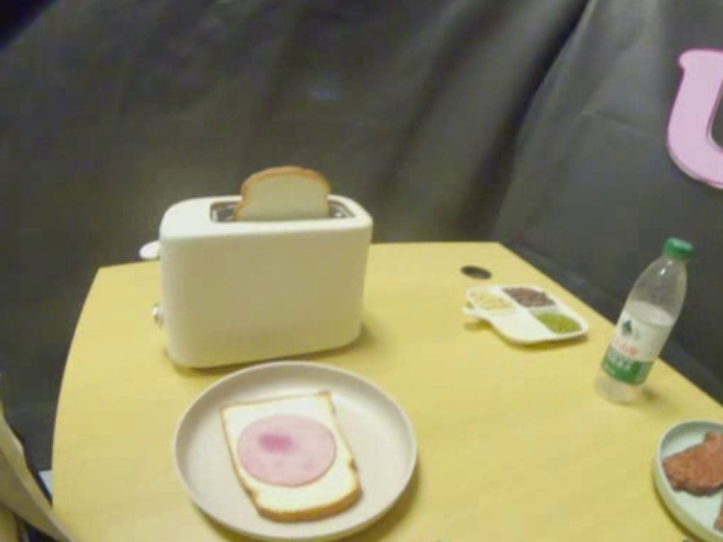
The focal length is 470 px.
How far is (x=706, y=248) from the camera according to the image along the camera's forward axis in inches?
23.60

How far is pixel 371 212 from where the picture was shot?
1032mm

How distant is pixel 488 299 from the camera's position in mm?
672

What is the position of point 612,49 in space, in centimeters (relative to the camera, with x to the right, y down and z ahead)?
(43.7, -57.5, 80.4)

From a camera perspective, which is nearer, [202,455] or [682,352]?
[202,455]

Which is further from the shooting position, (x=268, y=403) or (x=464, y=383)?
(x=464, y=383)

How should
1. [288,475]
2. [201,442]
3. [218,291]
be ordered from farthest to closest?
[218,291], [201,442], [288,475]

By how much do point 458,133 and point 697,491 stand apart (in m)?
0.89

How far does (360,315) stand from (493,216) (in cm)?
63.3

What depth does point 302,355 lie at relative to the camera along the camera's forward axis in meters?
0.52

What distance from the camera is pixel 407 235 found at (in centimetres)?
106.3

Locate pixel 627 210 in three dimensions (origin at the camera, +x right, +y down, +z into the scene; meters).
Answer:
(0.466, -0.145, 0.755)

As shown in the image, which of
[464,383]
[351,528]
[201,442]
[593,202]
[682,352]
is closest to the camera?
[351,528]

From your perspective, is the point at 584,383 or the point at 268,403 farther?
the point at 584,383

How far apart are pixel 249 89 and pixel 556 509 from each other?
952 mm

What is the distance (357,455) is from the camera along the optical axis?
0.38 metres

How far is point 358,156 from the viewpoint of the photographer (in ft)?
3.21

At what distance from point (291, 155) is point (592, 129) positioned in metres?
0.61

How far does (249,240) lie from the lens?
44.0 cm

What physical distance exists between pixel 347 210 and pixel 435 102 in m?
0.55

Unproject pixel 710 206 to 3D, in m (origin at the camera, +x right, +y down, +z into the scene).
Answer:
(0.528, -0.149, 0.595)

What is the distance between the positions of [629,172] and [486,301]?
1.351ft

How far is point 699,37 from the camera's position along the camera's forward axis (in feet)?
2.01
